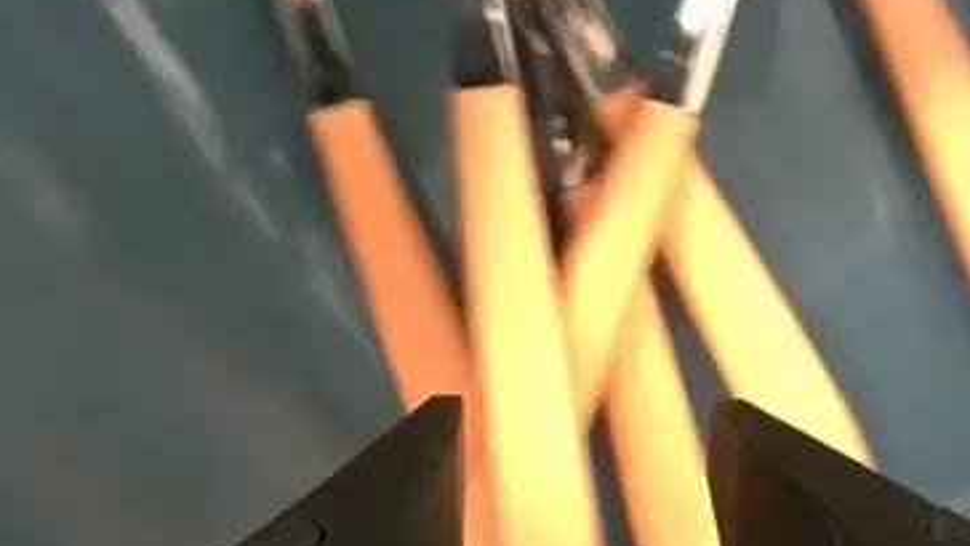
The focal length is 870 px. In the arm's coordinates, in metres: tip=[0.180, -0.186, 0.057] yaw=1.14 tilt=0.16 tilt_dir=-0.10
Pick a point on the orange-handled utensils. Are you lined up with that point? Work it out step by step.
Orange-handled utensils: pixel (531, 328)
Going straight down, the gripper lands at: (562, 295)
Gap right in the picture ≈ -0.005 m
Gap up in the picture ≈ -0.004 m
Picture right, in the arm's axes = (cos(yaw), sin(yaw)) = (cos(1.14), sin(1.14)) = (0.418, 0.909)
Picture up, in the arm's axes = (-sin(yaw), cos(yaw)) = (-0.909, 0.418)
Move = gap right · picture right + gap up · picture up = -0.005 · (0.418, 0.909) + (-0.004) · (-0.909, 0.418) = (0.002, -0.006) m
New position = tip + move = (0.180, -0.186) + (0.002, -0.006) = (0.182, -0.192) m
Length of the move = √(0.002² + (-0.006)²) = 0.006 m
Lined up (within 0.02 m)? 0.006 < 0.02, so yes
